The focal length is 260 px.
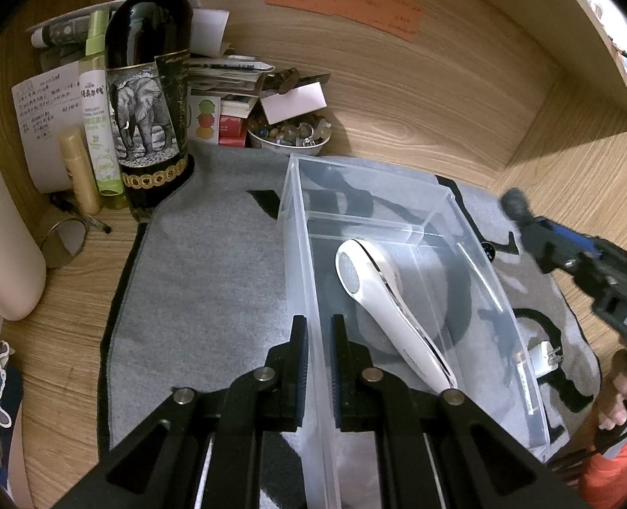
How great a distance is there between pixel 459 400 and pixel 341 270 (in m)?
0.155

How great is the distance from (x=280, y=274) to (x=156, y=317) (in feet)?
0.347

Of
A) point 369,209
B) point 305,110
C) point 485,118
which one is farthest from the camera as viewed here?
point 485,118

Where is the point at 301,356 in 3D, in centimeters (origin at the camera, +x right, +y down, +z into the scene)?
(-0.4, 3.7, 9.0)

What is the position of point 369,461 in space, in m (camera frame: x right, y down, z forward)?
(0.037, 0.141, 0.135)

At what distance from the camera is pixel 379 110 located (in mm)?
351

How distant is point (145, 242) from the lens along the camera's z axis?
0.615 feet

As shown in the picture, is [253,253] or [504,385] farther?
[253,253]

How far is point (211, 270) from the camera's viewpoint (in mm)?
201

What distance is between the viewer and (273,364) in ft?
0.282

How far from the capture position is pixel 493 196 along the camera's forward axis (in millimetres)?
394

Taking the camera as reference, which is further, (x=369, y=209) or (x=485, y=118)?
(x=485, y=118)

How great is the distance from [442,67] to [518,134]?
239 millimetres

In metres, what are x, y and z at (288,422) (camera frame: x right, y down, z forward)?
(-0.008, 0.048, 0.064)

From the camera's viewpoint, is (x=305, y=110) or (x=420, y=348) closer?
(x=420, y=348)

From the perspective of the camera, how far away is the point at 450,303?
0.719 ft

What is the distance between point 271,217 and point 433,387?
0.672 ft

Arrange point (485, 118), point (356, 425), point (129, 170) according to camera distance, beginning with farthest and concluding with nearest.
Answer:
1. point (485, 118)
2. point (129, 170)
3. point (356, 425)

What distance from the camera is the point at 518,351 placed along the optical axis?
13.6cm

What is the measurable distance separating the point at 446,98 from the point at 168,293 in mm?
457

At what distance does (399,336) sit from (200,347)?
14.0 cm

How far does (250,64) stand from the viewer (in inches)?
7.92

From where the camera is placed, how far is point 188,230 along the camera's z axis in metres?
0.216
